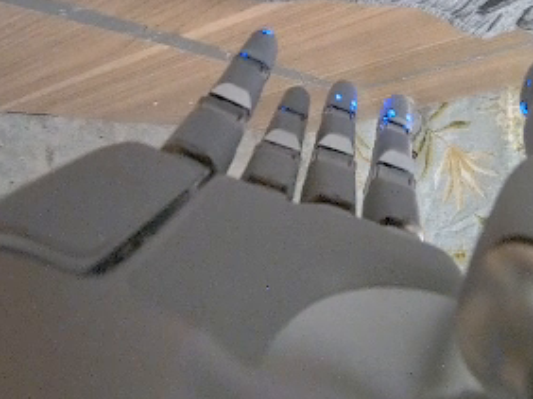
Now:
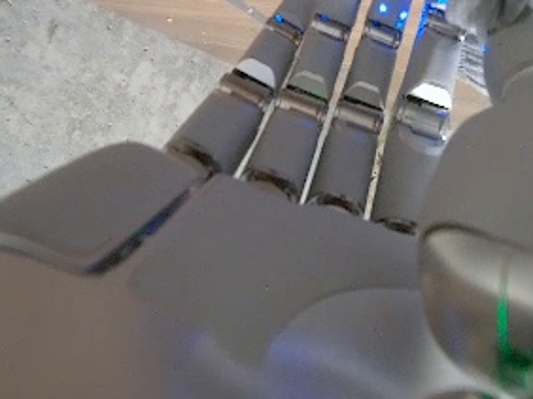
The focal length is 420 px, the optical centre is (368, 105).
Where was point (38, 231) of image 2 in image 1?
on the gripper
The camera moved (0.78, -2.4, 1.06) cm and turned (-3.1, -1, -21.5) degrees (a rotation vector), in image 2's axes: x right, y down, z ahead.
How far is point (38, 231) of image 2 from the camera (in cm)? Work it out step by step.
Same point in image 1: it moves with the camera, so can't triangulate
Estimated depth ~ 5.9 cm
